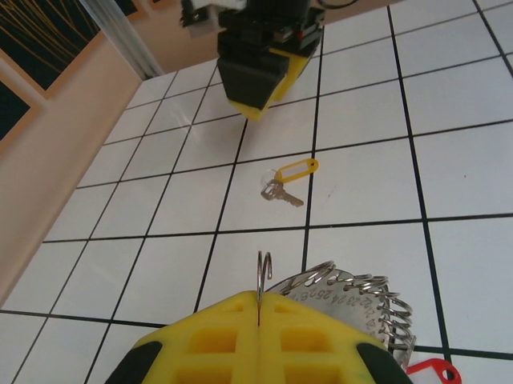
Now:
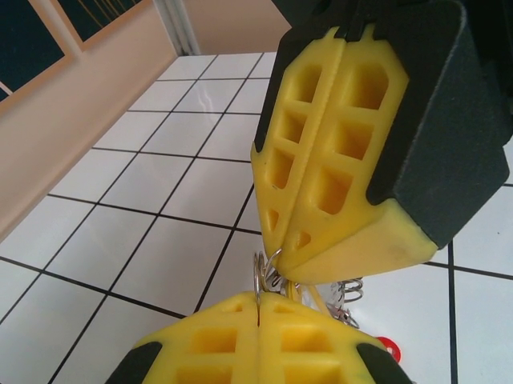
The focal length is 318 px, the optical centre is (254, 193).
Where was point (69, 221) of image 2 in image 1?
[66, 262]
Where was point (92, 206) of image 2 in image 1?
[84, 242]
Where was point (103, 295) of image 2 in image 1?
[107, 324]
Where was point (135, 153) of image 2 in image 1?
[116, 183]
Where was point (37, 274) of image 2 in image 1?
[44, 319]
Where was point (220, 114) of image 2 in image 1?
[188, 127]
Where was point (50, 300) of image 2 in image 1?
[59, 340]
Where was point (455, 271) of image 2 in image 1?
[429, 223]
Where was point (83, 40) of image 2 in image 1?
[45, 88]
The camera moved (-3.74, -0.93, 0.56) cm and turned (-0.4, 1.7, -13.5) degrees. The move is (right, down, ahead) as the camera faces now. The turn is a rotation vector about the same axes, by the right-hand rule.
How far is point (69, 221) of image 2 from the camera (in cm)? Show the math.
In image 1: (66, 262)
Lens distortion: small
Without the rotation = (66, 262) rotated by (0.4, -1.7, 13.5) degrees = (42, 213)
Disparity in x = 42 − 69 = -27 px
Pixels from centre = 42 − 254 = -212 px
Depth = (focal length × move right − pixels from centre × move ahead) ÷ disparity = (318 × (-3.74) − (-212) × 0.56) ÷ (-27) = (-1189.32 − (-118.72)) ÷ (-27) = -1070.6 ÷ (-27) = 39.7 cm
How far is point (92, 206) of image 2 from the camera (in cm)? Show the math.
In image 1: (84, 242)
Lens distortion: small
Without the rotation = (84, 242) rotated by (0.4, -1.7, 13.5) degrees = (65, 198)
Disparity in x = 65 − 92 = -27 px
Pixels from centre = 65 − 254 = -189 px
Depth = (focal length × move right − pixels from centre × move ahead) ÷ disparity = (318 × (-3.74) − (-189) × 0.56) ÷ (-27) = (-1189.32 − (-105.84)) ÷ (-27) = -1083.48 ÷ (-27) = 40.1 cm
